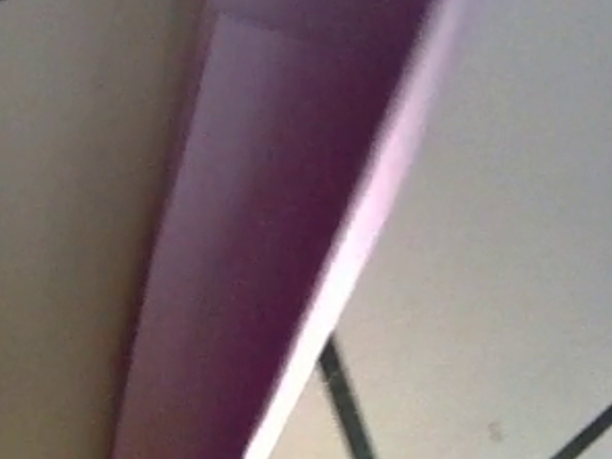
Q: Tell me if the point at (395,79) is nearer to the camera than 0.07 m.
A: no
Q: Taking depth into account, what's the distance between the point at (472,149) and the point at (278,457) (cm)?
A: 5.4 cm
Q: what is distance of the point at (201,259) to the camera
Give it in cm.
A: 9.7 cm
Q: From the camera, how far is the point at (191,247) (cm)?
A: 9.7 cm
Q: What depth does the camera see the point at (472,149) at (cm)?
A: 12.6 cm
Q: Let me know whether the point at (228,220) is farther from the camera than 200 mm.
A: no
